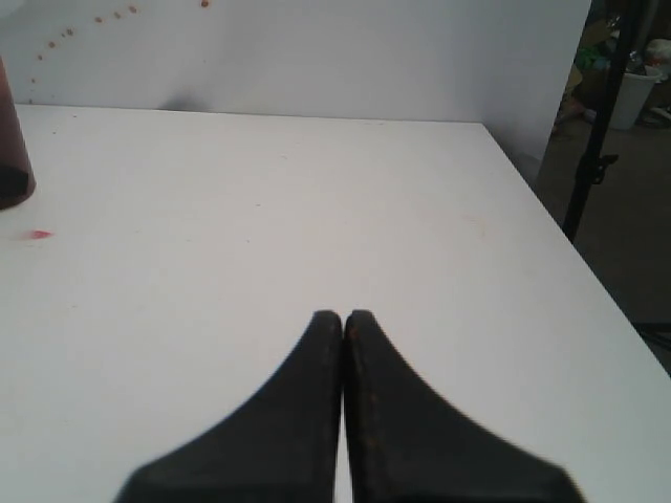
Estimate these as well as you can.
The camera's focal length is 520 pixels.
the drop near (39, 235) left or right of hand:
left
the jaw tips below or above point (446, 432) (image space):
above
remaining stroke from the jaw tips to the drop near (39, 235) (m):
0.310
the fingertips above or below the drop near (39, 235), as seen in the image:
below
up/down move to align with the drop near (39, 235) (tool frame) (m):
down by 0.083
